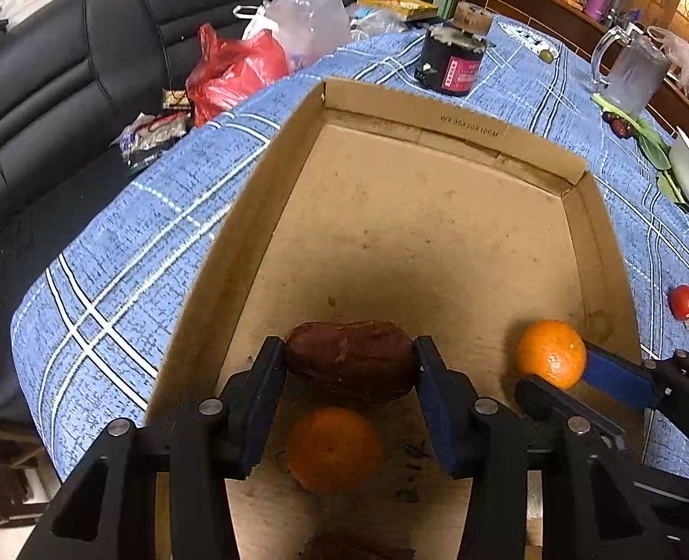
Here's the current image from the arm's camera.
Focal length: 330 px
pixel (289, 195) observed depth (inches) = 6.9
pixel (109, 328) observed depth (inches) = 4.7
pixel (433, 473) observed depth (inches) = 4.5
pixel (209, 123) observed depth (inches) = 7.9
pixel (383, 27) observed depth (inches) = 28.0
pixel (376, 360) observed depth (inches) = 4.1
